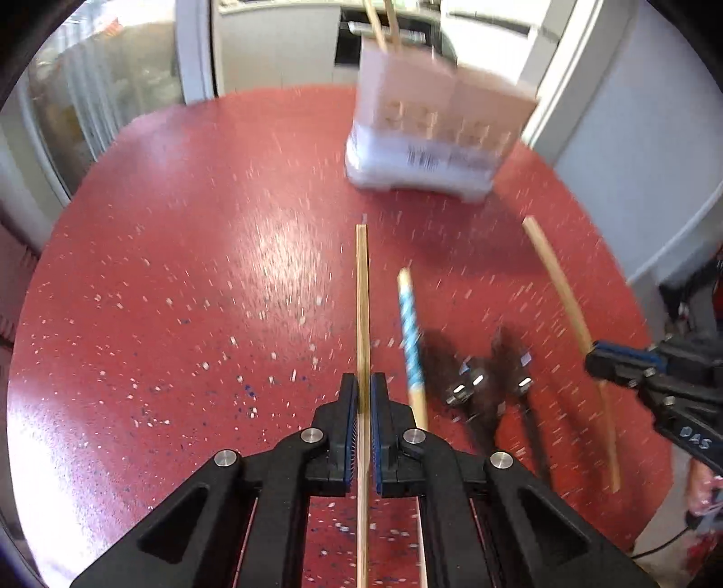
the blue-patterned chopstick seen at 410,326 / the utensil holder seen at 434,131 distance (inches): 5.1
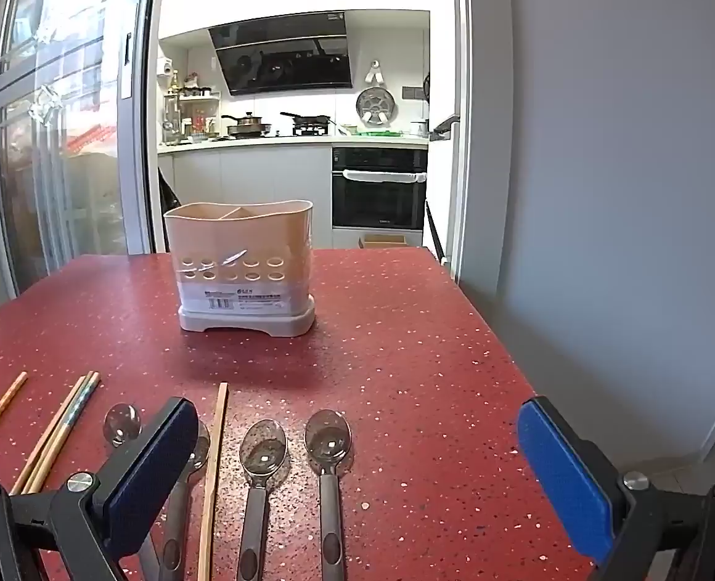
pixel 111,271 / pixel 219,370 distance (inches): 17.7
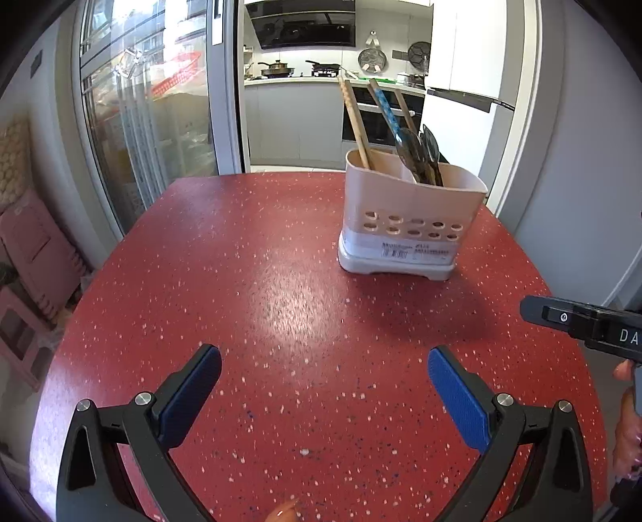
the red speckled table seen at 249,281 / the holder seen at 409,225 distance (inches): 7.6
